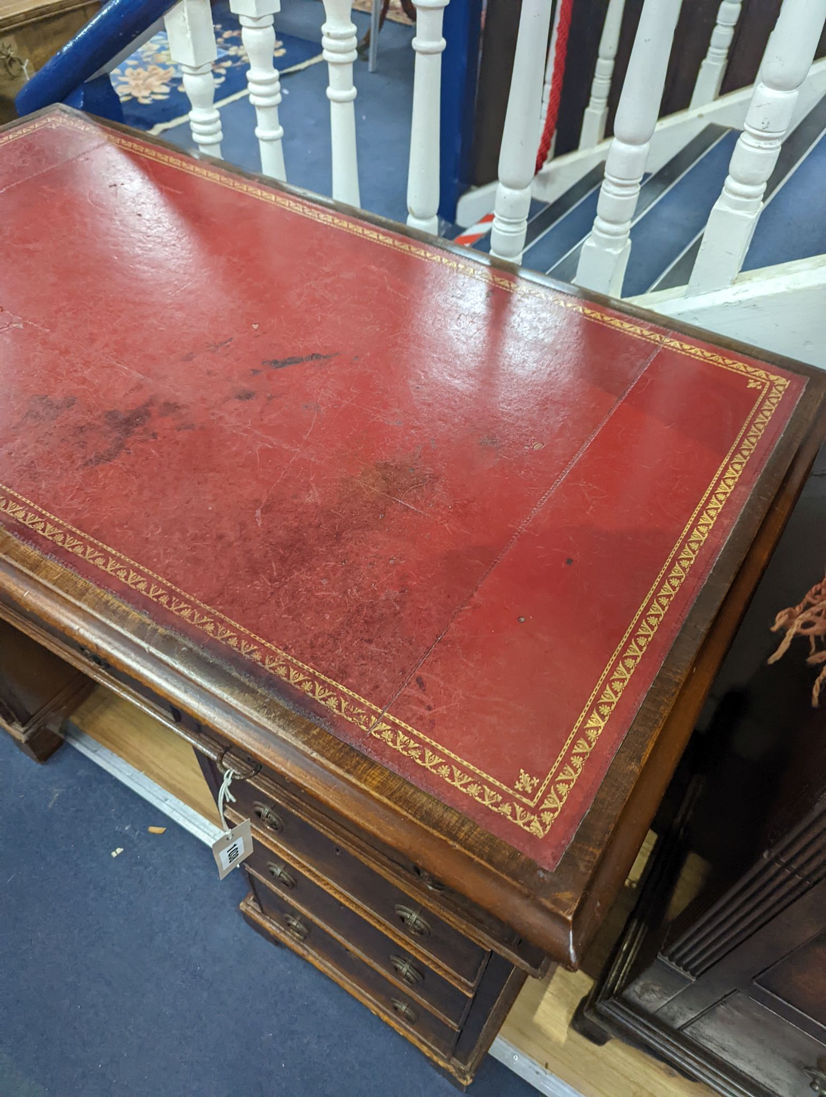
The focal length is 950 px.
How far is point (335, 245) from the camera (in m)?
1.279
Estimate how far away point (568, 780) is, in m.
0.794
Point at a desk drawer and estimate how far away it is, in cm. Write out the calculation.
Pixel: (403, 874)
Edges: (241, 759), (544, 970)
Apparent size = sqrt((544 - 241)^2 + (970 - 759)^2) = 369 px
Real size: about 33.5 cm
Depth = focal length * real size / apparent size = 950 * 33.5 / 369 = 86.2 cm
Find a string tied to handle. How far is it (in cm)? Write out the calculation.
Pixel: (226, 795)
Edges: (224, 828), (228, 769)
Apparent size = sqrt((228 - 224)^2 + (828 - 769)^2) = 59 px
Real size: about 6.5 cm
Depth = focal length * real size / apparent size = 950 * 6.5 / 59 = 104.7 cm
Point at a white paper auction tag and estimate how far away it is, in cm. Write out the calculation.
Pixel: (233, 848)
Edges: (218, 878), (248, 819)
Apparent size = sqrt((248 - 218)^2 + (878 - 819)^2) = 66 px
Real size: about 6.7 cm
Depth = focal length * real size / apparent size = 950 * 6.7 / 66 = 96.4 cm
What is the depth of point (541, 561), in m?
0.927
